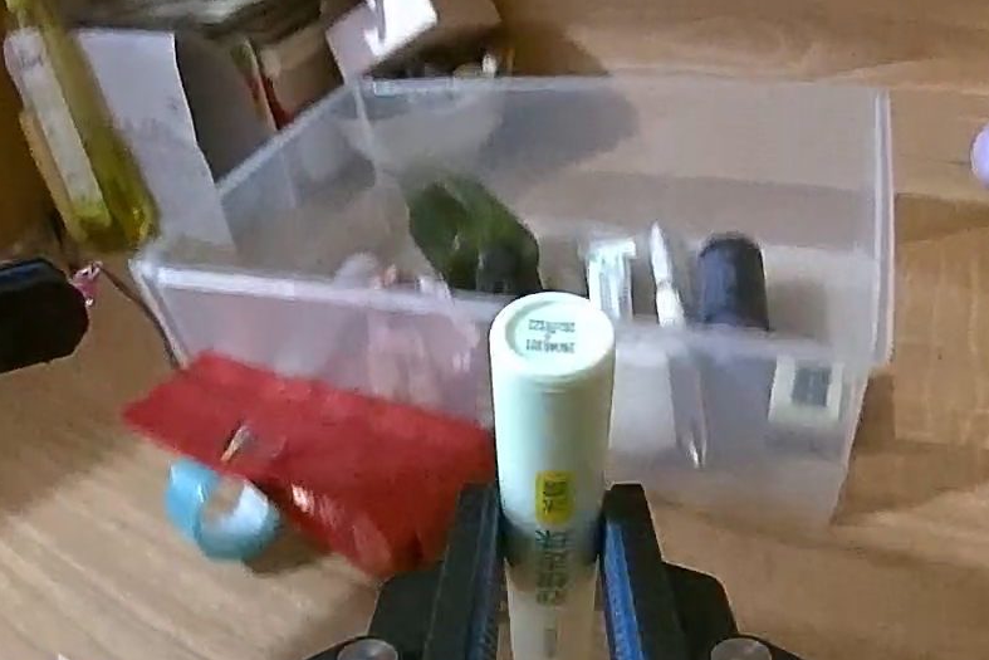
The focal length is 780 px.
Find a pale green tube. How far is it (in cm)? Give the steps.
Position in the image: (553, 454)
Endpoints: (500, 500), (602, 500)
Span in the image = 602 - 500 = 102 px
Physical span ≈ 1.4 cm
Distance = focal length * physical span / span in the image = 780 * 1.4 / 102 = 10.7 cm
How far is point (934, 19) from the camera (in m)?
0.332
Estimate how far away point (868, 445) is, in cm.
24.2
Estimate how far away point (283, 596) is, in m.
0.232
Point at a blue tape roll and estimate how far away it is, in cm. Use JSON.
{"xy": [218, 527], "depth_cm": 22.9}
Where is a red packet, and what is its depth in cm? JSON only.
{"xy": [318, 448], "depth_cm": 23.5}
